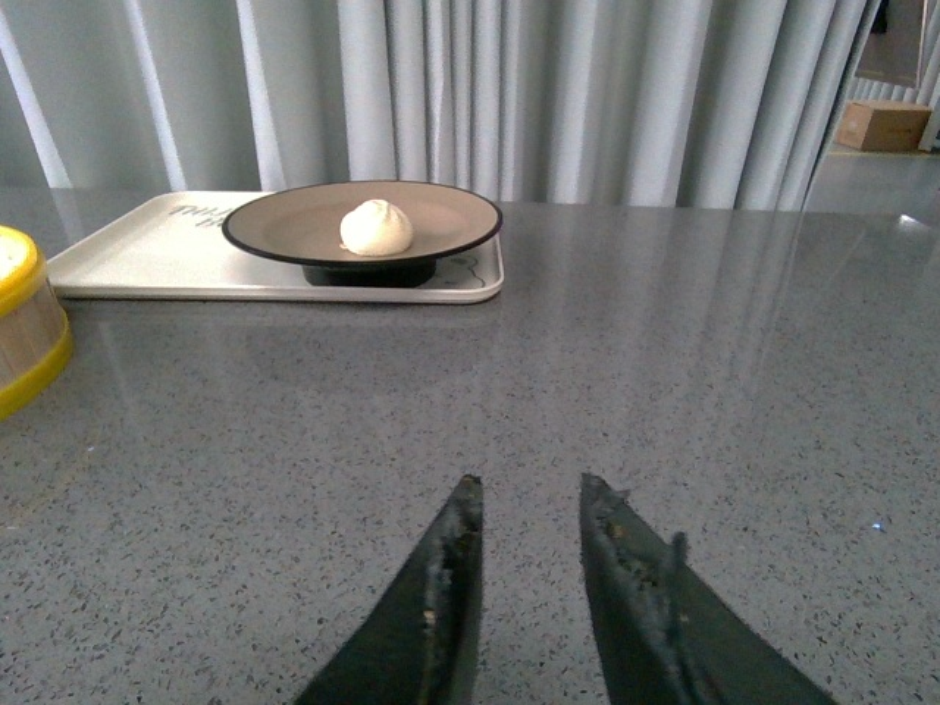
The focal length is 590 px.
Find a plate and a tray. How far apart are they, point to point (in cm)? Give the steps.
Plate: pixel (288, 226), depth ≈ 51.3 cm
Tray: pixel (165, 250), depth ≈ 55.8 cm
Difference in the image plane ≈ 13.4 cm
Depth difference = 55.8 − 51.3 = 4.5 cm
Straight-line distance = √(difference in the image plane² + depth difference²) = √(13.4² + 4.5²) = 14.1 cm
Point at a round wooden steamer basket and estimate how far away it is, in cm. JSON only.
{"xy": [34, 323], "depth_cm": 34.6}
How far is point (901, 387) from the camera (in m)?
0.36
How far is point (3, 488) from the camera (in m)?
0.28
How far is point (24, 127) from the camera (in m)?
0.73
